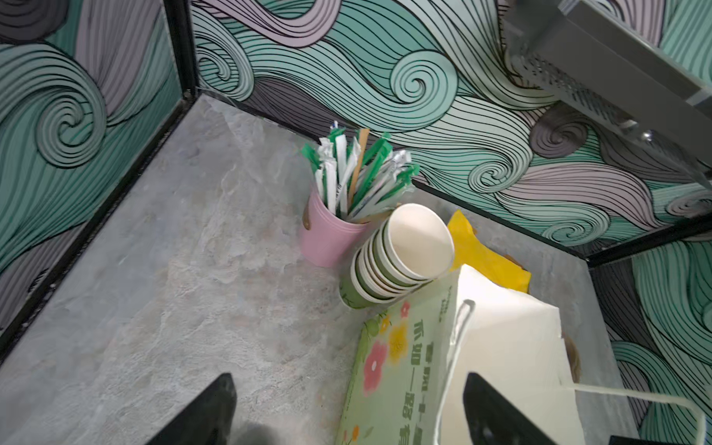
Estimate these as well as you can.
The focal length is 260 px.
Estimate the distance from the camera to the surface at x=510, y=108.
Approx. 533 millimeters
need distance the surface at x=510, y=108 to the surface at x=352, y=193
Approx. 379 millimeters
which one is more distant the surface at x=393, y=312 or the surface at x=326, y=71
The surface at x=326, y=71
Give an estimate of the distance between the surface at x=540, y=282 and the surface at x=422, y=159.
Approx. 420 millimeters
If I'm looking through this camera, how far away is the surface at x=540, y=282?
Approx. 675 millimeters
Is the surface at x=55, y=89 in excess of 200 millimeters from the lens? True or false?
True
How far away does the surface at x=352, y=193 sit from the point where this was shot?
Approx. 402 millimeters
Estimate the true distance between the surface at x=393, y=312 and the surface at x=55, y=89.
Approx. 497 millimeters
